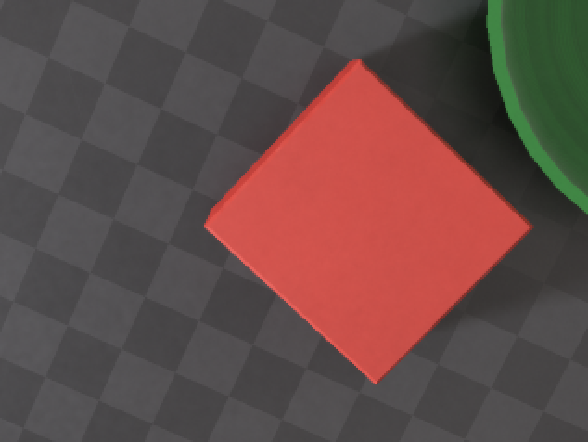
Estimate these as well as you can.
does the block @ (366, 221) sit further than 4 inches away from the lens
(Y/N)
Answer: Y
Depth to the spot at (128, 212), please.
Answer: 10.1 inches
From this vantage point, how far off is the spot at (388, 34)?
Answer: 9.9 inches
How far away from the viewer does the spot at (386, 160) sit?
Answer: 8.9 inches
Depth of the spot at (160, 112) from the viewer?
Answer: 10.0 inches
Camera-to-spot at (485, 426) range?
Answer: 10.5 inches
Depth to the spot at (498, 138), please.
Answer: 10.1 inches
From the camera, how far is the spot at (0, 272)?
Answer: 10.2 inches
